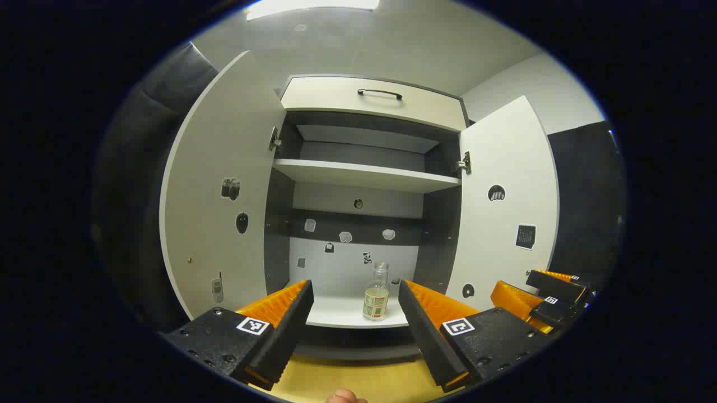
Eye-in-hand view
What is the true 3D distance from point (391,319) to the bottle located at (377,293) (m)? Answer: roughly 0.118 meters
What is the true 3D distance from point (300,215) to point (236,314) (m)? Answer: roughly 0.581 meters
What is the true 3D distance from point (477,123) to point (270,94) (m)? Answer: roughly 0.484 meters
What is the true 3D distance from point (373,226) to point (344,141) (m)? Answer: roughly 0.372 meters
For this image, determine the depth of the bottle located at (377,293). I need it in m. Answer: The depth is 0.396 meters.
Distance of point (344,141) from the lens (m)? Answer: Depth: 0.624 meters.
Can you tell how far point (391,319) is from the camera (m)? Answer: 0.392 meters, roughly.
